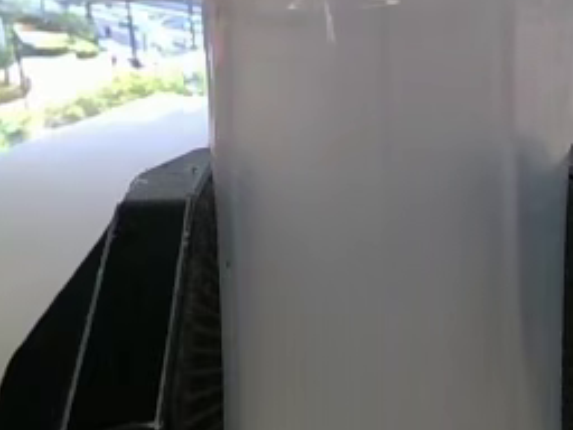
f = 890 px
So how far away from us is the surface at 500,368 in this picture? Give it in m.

0.080 m.

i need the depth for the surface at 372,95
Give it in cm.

7.7 cm.

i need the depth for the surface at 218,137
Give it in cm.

8.6 cm.

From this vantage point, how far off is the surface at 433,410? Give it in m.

0.080 m.

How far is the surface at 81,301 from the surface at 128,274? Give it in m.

0.005 m.

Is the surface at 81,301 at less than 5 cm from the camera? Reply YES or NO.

NO.

